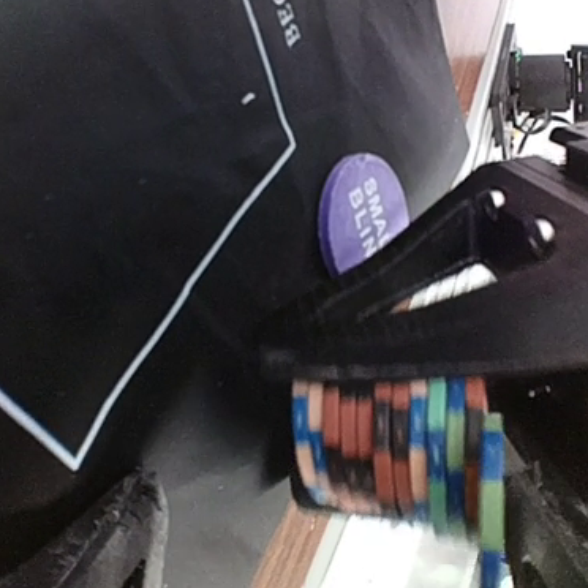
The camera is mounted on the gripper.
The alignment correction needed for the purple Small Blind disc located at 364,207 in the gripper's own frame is 1 cm right and 2 cm up.
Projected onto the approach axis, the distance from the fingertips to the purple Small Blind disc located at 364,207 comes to 9 cm.
